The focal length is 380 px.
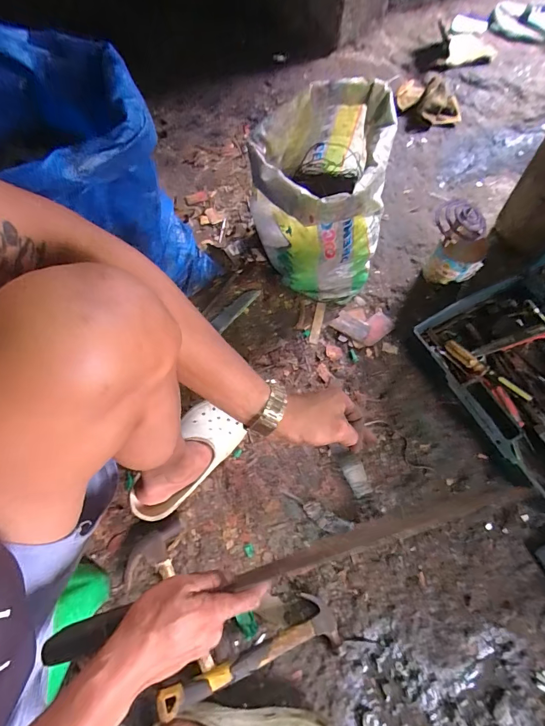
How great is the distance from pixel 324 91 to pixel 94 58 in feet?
1.277

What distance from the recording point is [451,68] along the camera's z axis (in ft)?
4.005

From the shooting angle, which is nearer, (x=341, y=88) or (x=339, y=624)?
(x=339, y=624)

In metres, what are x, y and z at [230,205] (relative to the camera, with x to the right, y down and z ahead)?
(-0.111, -0.413, 0.981)

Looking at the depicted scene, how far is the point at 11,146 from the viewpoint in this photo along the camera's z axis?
2.042ft

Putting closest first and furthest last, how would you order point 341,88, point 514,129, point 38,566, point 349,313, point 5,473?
point 5,473
point 38,566
point 341,88
point 349,313
point 514,129

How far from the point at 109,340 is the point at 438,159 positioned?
3.808 ft

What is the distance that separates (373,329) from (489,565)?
0.492m

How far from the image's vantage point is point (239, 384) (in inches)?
14.53

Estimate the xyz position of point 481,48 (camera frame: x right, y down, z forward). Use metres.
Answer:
(0.688, -1.034, 1.234)

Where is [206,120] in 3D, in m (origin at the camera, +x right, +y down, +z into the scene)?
(-0.195, -0.714, 1.103)

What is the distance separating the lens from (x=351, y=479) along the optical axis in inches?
23.87

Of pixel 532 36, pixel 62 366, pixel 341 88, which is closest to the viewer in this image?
pixel 62 366

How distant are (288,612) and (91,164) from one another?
71.0 cm

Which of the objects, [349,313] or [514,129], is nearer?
[349,313]

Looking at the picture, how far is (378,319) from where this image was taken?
85.5cm

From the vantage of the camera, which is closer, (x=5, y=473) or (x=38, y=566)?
(x=5, y=473)

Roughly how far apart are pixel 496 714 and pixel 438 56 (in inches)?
66.10

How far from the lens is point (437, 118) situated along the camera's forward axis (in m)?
1.105

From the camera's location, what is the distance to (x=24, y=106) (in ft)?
2.006

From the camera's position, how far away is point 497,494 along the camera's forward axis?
708 millimetres

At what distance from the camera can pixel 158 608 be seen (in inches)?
13.29

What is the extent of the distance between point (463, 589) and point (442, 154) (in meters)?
1.082
